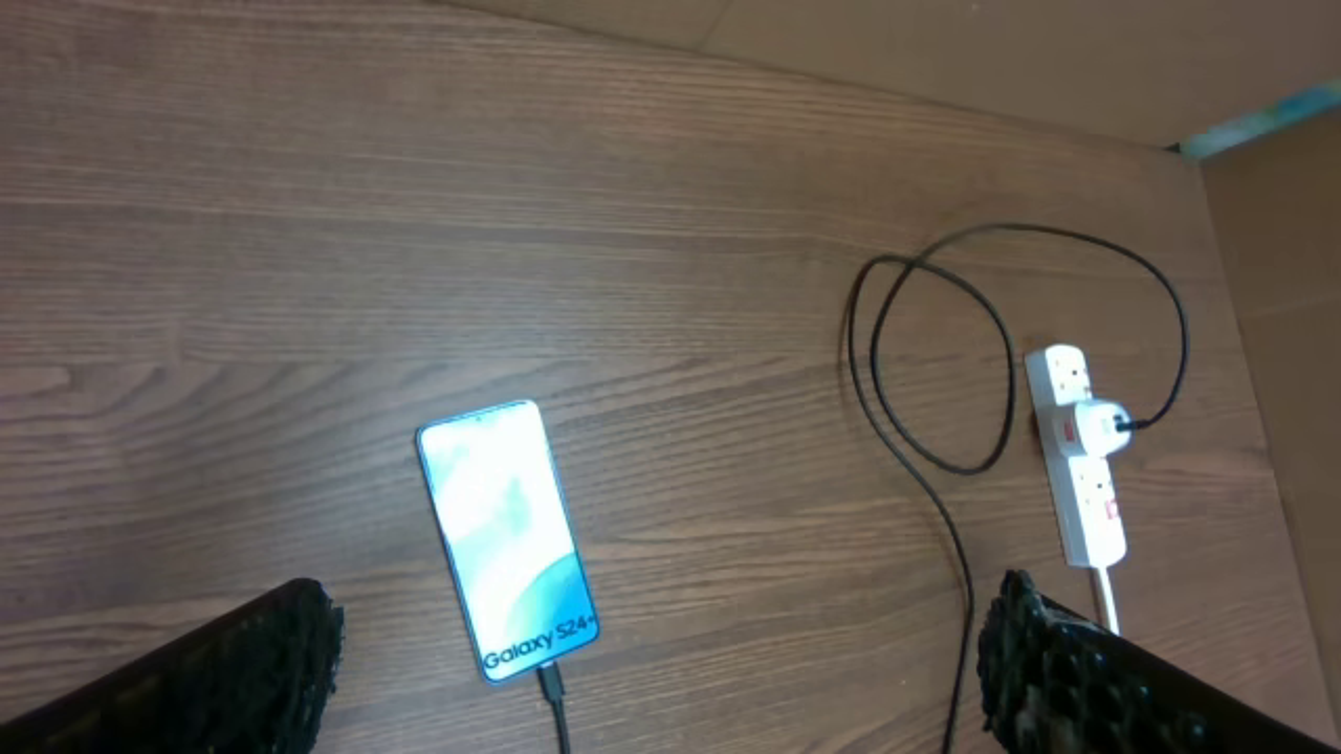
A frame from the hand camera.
* **sensor-to-phone at column 491, row 472 distance:** 16.5 in
* **the phone at column 491, row 472 width:** 2.9 in
* **length of the phone at column 491, row 472:** 6.2 in
